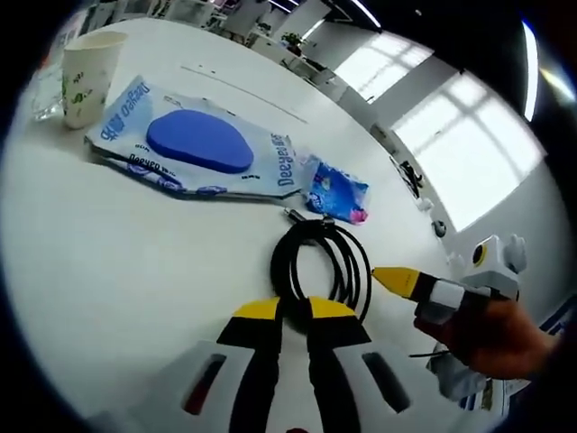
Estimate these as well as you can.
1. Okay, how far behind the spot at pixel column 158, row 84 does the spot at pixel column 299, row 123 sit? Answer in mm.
Something like 199 mm.
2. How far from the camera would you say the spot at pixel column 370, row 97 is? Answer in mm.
The camera is 2628 mm from the spot at pixel column 370, row 97.
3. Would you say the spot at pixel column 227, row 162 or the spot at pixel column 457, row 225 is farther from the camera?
The farther one is the spot at pixel column 457, row 225.
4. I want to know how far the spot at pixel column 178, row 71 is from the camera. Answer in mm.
199 mm from the camera.
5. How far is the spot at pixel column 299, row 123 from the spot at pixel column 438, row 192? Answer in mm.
2240 mm
